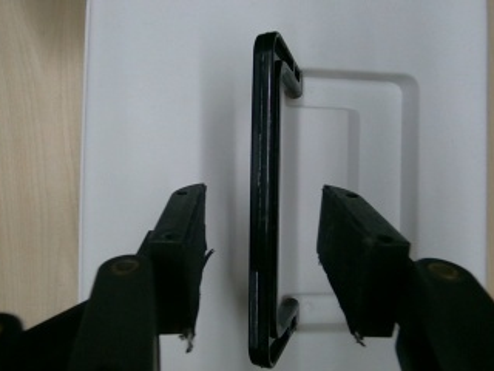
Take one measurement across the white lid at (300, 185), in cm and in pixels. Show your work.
Physical size ~ 17.7 cm
Edges: (82, 185), (485, 185)
Size in pixels = 485 - 82 = 403 px
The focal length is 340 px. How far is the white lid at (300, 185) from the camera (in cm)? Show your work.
Distance from the camera = focal length * physical size / size in pixels = 340 * 17.7 / 403 = 14.9 cm
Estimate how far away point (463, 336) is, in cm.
5.1
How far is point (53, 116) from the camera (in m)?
0.273
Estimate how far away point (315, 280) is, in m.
0.143
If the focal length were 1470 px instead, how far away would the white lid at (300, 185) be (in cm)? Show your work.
Distance from the camera = focal length * physical size / size in pixels = 1470 * 17.7 / 403 = 64.6 cm
